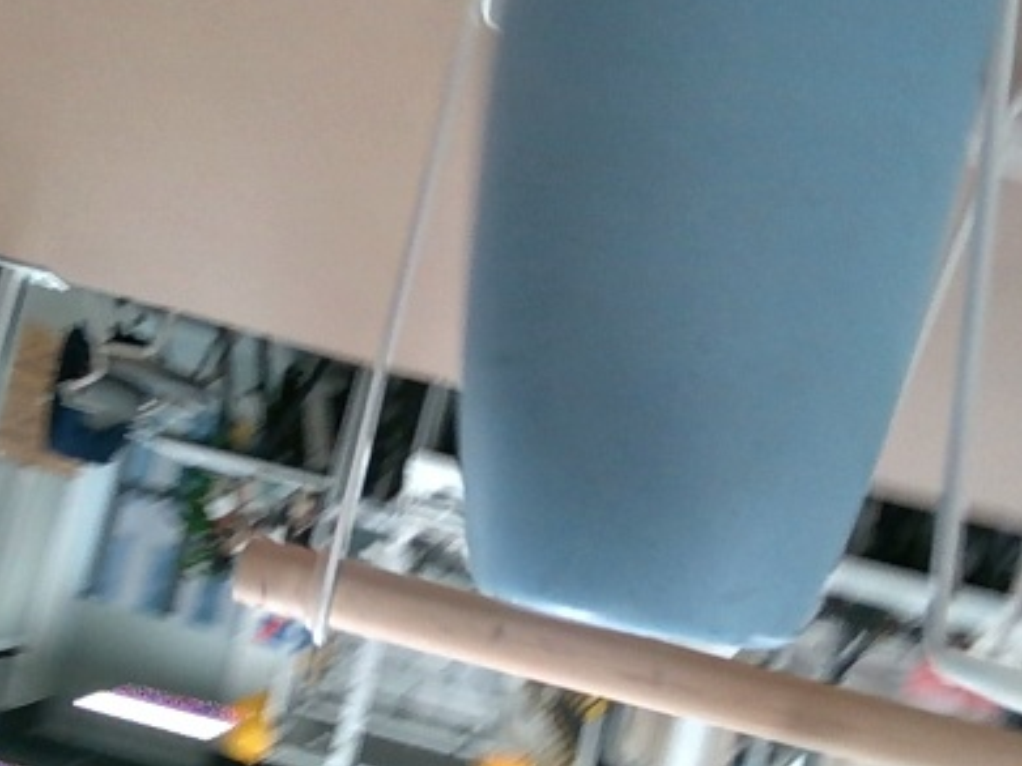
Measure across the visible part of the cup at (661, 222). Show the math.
Real size ≈ 9.0 cm
Opposite edges: (479, 194), (939, 265)
Size in the image = sqrt((939 - 479)^2 + (265 - 194)^2) = 465 px
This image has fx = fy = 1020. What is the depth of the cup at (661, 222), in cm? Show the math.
Depth = focal length * real size / size in the image = 1020 * 9.0 / 465 = 19.7 cm
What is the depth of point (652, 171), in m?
0.183
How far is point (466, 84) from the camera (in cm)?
35.4
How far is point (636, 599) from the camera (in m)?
0.197
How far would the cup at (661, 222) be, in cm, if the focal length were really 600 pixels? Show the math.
Depth = focal length * real size / size in the image = 600 * 9.0 / 465 = 11.6 cm
